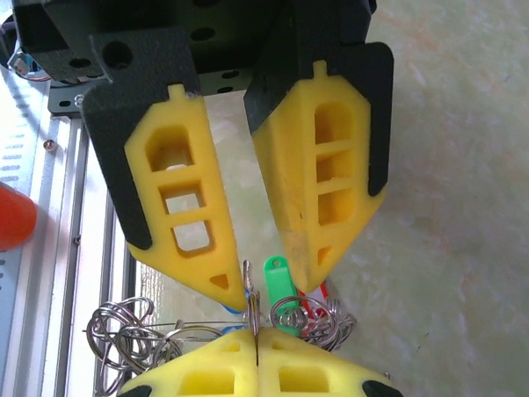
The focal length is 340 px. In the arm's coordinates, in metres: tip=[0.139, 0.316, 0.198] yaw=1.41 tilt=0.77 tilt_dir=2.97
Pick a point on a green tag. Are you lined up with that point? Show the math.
Green tag: pixel (277, 277)
Spot straight below the gripper: (254, 337)
Gap right in the picture ≈ 0.019 m
Gap up in the picture ≈ 0.045 m
Picture right, in the arm's axes = (cos(yaw), sin(yaw)) = (cos(1.41), sin(1.41)) = (0.160, 0.987)
Picture up, in the arm's axes = (-sin(yaw), cos(yaw)) = (-0.987, 0.160)
Move = gap right × picture right + gap up × picture up = 0.019 × (0.160, 0.987) + 0.045 × (-0.987, 0.160) = (-0.041, 0.026) m
Goal = tip + move = (0.139, 0.316) + (-0.041, 0.026) = (0.098, 0.342) m
Distance to move = √((-0.041)² + 0.026²) = 0.049 m
Lined up (within 0.02 m)? 0.049 ≥ 0.02, so no
